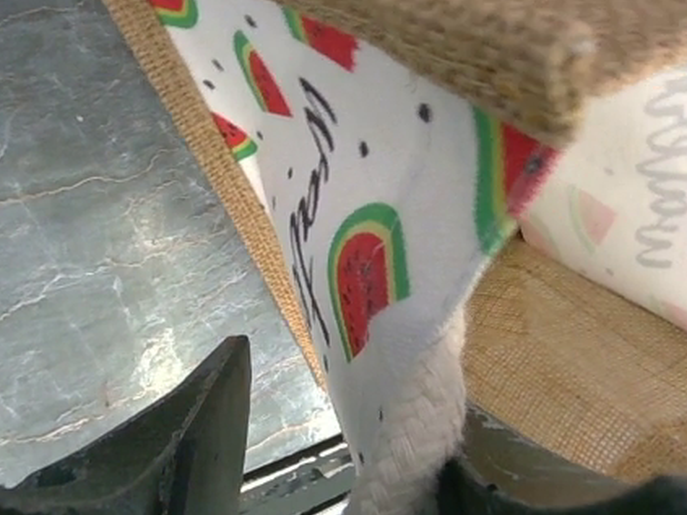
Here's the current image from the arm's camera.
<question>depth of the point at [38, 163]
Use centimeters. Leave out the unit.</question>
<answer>18.5</answer>
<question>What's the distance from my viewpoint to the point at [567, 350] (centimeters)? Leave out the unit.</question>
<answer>24.4</answer>
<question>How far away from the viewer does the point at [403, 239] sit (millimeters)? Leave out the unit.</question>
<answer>96</answer>
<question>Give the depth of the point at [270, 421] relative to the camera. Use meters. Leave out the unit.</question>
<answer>0.094</answer>
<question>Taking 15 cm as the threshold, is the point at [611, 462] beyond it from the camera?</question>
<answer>yes</answer>
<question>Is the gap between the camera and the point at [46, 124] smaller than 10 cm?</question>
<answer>no</answer>
